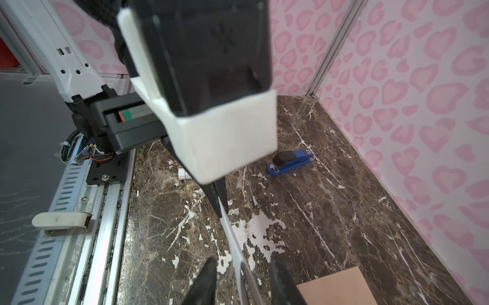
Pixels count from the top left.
Are my finger tips less than 0.2 m off from the blue stapler located at (287, 160)?
A: Yes
B: No
B
